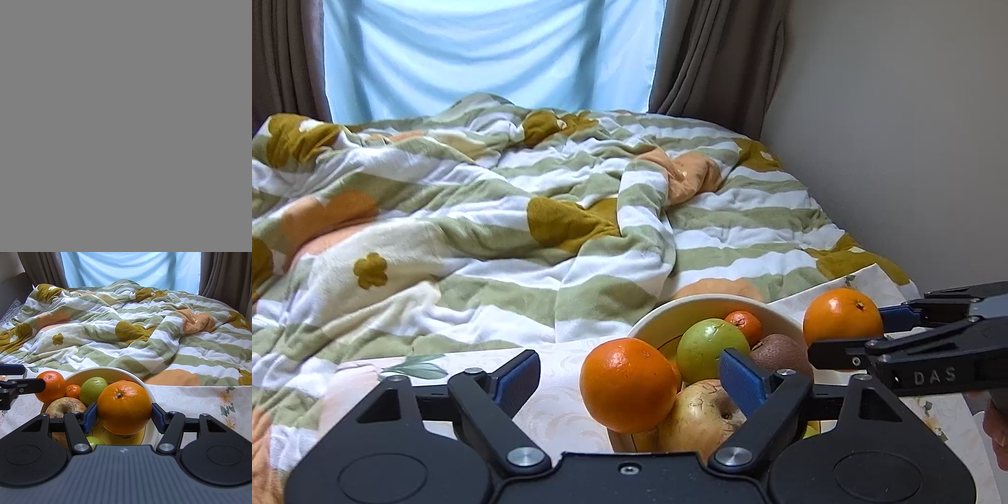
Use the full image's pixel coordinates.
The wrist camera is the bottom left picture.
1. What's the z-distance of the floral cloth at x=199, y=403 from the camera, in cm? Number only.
24
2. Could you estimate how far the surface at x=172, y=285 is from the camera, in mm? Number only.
1049
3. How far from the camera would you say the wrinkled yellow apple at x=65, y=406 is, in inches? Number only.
7
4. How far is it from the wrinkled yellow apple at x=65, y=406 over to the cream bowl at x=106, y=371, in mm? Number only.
98
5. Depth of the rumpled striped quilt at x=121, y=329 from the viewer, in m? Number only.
0.59
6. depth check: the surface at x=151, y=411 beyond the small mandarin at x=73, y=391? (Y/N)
N
